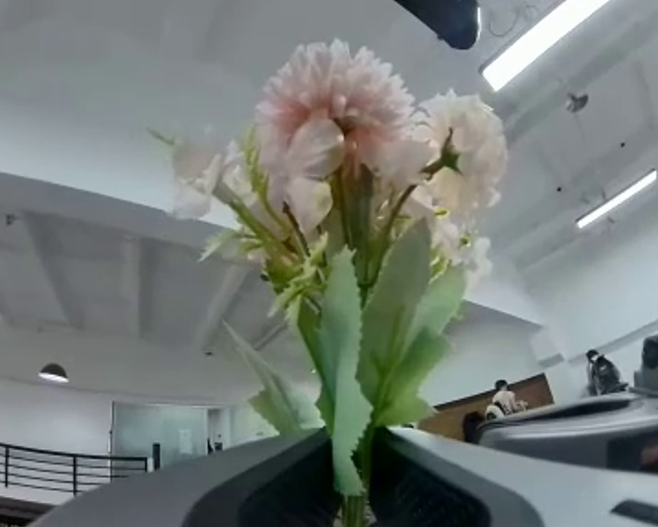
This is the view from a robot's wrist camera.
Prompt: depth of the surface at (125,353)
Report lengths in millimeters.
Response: approx. 5160 mm

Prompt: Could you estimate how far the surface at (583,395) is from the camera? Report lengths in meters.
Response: approx. 3.036 m

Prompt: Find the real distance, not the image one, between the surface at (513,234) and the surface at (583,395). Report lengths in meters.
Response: approx. 2.829 m

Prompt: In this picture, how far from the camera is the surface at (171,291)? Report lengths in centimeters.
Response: approx. 424.9 cm

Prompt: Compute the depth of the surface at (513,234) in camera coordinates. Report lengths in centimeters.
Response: approx. 365.6 cm

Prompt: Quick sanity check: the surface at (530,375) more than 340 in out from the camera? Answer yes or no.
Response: no

